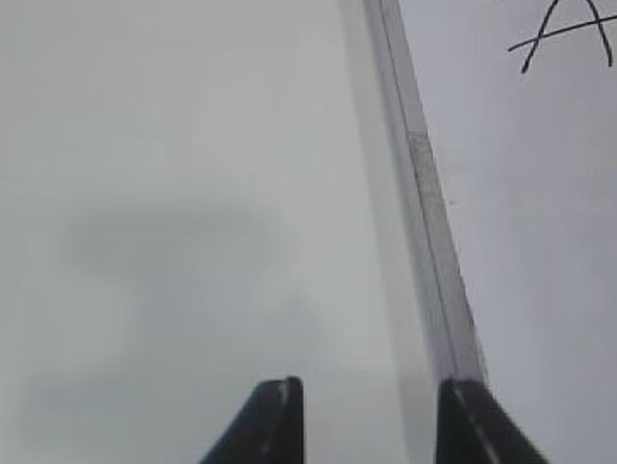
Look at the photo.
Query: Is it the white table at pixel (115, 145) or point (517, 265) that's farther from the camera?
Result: The white table at pixel (115, 145)
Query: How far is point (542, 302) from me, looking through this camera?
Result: 0.358 metres
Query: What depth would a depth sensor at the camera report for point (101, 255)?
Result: 0.396 metres
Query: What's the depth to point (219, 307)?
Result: 0.372 metres
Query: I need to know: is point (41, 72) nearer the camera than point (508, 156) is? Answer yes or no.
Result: No
